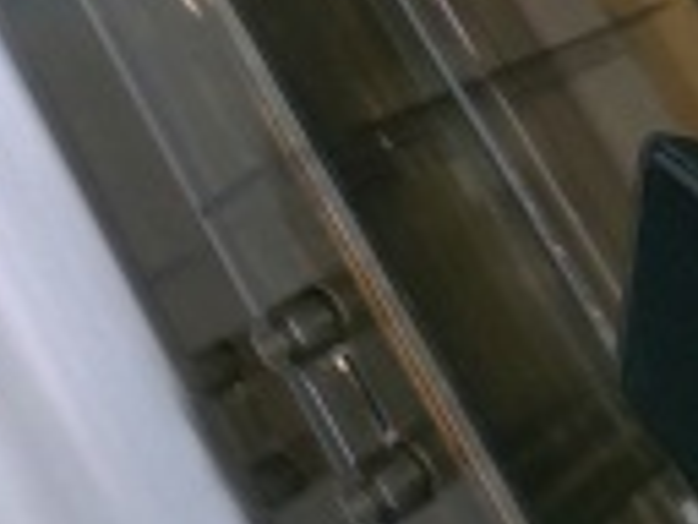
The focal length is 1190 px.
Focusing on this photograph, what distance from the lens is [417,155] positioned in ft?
0.656

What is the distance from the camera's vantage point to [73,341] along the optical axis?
0.247m

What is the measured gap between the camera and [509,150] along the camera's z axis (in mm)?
193

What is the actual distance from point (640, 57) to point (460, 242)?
0.116 metres

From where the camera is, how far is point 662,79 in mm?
294

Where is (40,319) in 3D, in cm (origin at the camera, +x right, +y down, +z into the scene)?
(-6.4, 1.2, 24.4)

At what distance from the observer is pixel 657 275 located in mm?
100

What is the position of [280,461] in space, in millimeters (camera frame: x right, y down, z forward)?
(-14, 40, 245)

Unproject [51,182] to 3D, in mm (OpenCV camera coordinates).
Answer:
(-66, -17, 257)

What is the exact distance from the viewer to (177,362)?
25.9 centimetres

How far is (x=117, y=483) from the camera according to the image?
24.2cm

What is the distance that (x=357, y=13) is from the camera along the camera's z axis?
196 mm

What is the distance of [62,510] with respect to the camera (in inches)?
9.16
